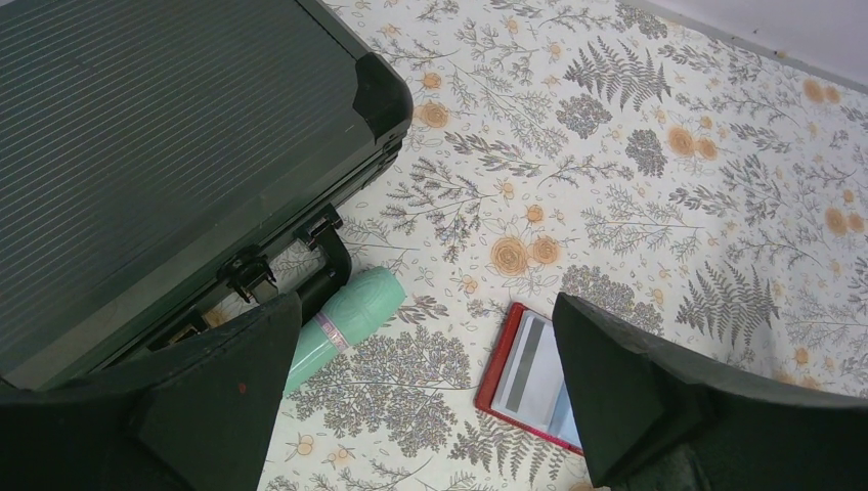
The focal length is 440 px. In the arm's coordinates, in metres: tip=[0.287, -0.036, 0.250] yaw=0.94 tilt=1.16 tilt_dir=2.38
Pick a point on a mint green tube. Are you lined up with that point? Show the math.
Mint green tube: at (362, 304)
Spot straight below the gripper: (354, 343)
Gap right in the picture ≈ 0.004 m
Gap up in the picture ≈ 0.029 m
Picture right, in the arm's axes = (cos(yaw), sin(yaw)) = (cos(0.94), sin(0.94)) = (0.590, 0.808)
Picture up, in the arm's axes = (-sin(yaw), cos(yaw)) = (-0.808, 0.590)
Move = gap right * picture right + gap up * picture up = 0.004 * (0.590, 0.808) + 0.029 * (-0.808, 0.590) = (-0.021, 0.020) m
Goal = tip + move = (0.287, -0.036) + (-0.021, 0.020) = (0.266, -0.016) m
Length of the move = sqrt((-0.021)^2 + 0.020^2) = 0.029 m
Lined up (within 0.02 m)? 0.029 >= 0.02, so no
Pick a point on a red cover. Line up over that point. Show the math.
Red cover: at (516, 309)
Spot straight below the gripper: (354, 343)
Gap right in the picture ≈ 0.152 m
Gap up in the picture ≈ 0.036 m
Picture right, in the arm's axes = (cos(yaw), sin(yaw)) = (cos(0.94), sin(0.94)) = (0.590, 0.808)
Picture up, in the arm's axes = (-sin(yaw), cos(yaw)) = (-0.808, 0.590)
Move = gap right * picture right + gap up * picture up = 0.152 * (0.590, 0.808) + 0.036 * (-0.808, 0.590) = (0.061, 0.144) m
Goal = tip + move = (0.287, -0.036) + (0.061, 0.144) = (0.348, 0.108) m
Length of the move = sqrt(0.061^2 + 0.144^2) = 0.156 m
Lined up before the move (within 0.02 m)? 0.156 >= 0.02, so no
